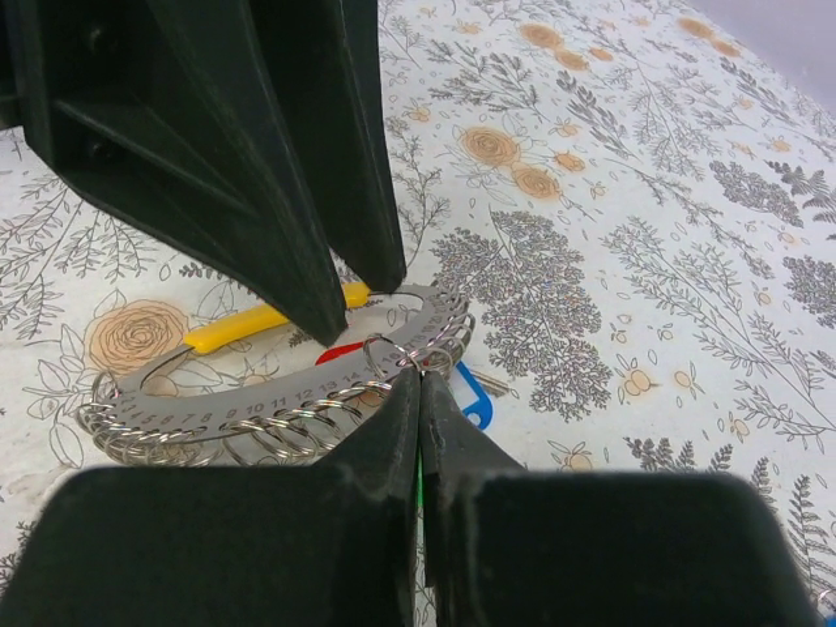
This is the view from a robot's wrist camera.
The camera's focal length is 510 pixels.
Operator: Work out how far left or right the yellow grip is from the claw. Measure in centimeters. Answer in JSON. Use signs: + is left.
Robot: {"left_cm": 7.7}
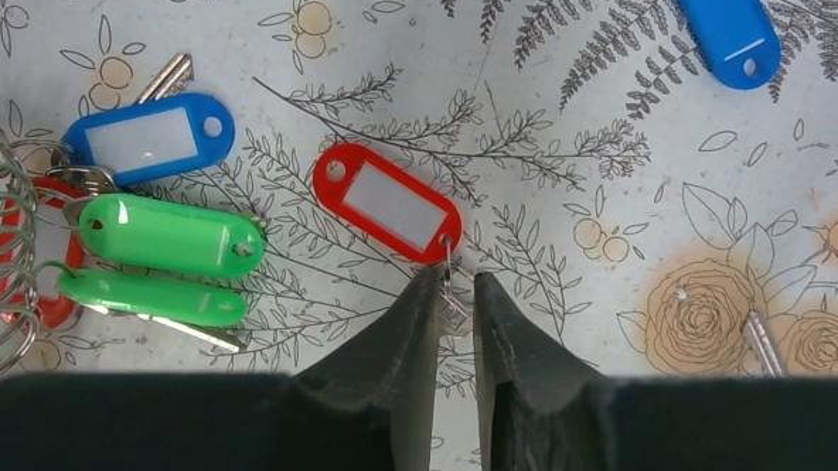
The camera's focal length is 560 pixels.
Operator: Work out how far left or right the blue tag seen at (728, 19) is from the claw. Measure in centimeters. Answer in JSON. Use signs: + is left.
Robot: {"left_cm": -8.0}
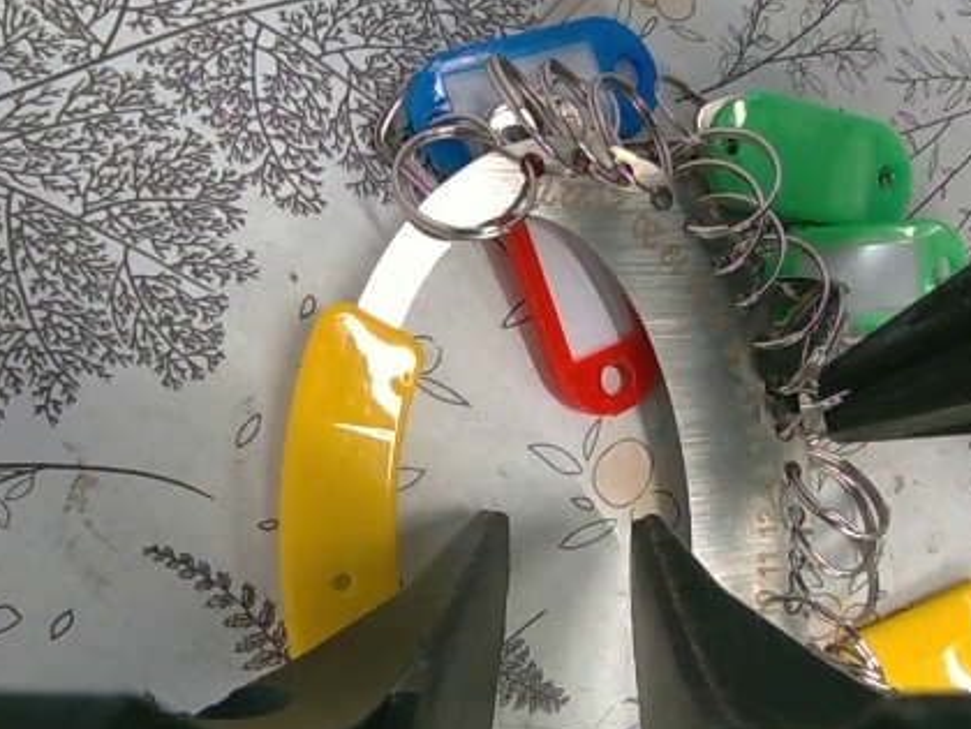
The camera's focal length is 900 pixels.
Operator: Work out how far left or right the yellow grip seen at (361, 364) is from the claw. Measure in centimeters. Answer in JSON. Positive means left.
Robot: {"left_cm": 3.0}
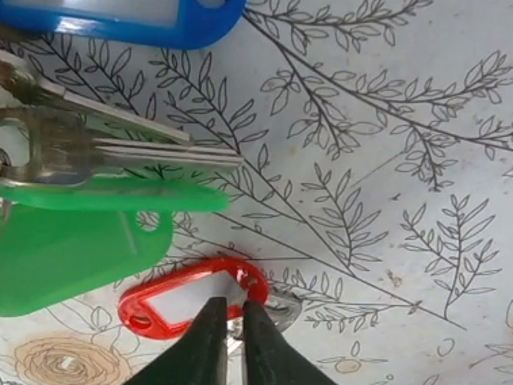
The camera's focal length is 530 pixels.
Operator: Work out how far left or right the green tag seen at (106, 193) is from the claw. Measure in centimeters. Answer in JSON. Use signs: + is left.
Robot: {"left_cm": 2.3}
